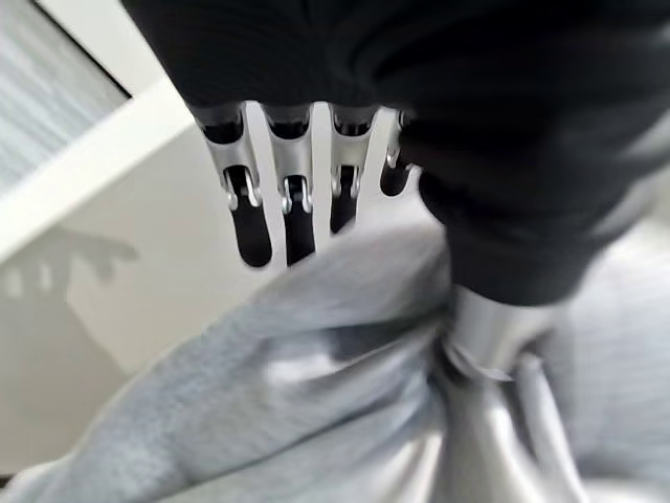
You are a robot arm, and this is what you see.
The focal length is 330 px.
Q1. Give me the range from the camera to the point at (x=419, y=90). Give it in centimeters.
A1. 6.2 cm

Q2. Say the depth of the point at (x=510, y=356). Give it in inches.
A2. 4.3 in

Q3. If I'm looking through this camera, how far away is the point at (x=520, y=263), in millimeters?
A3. 78 mm

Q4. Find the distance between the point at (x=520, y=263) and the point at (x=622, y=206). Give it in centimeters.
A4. 2.3 cm

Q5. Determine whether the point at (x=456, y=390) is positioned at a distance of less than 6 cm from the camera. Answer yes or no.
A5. no

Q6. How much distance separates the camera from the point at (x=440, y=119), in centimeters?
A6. 6.5 cm

